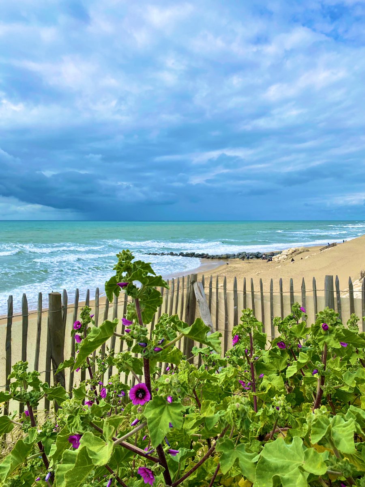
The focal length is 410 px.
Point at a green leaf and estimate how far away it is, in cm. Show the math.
Position in the image: (162, 418)
Opposite edges: (152, 445), (174, 399)
Size in pixels = sqrt((174 - 152)^2 + (445 - 399)^2) = 51 px
Actual size ≈ 14.2 cm
Depth = focal length * actual size / size in pixels = 410 * 14.2 / 51 = 114.2 cm
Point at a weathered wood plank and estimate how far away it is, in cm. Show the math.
Position in the image: (7, 348)
Opposite edges: (5, 414), (9, 296)
Size in pixels = sqrt((9 - 5)^2 + (414 - 296)^2) = 118 px
Actual size ≈ 86.7 cm
Depth = focal length * actual size / size in pixels = 410 * 86.7 / 118 = 301.2 cm
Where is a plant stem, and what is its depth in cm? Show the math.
Position in the image: (39, 442)
Opposite edges: (27, 401), (52, 483)
Size in pixels = sqrt((52 - 27)^2 + (483 - 401)^2) = 86 px
Actual size ≈ 29.5 cm
Depth = focal length * actual size / size in pixels = 410 * 29.5 / 86 = 140.6 cm
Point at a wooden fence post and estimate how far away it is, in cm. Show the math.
Position in the image: (56, 335)
Opposite edges: (54, 292), (61, 385)
Size in pixels = sqrt((61 - 54)^2 + (385 - 292)^2) = 93 px
Actual size ≈ 71.6 cm
Depth = focal length * actual size / size in pixels = 410 * 71.6 / 93 = 315.7 cm
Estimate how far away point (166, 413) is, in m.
1.147
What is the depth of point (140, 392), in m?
1.214
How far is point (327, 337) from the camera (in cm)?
137.1
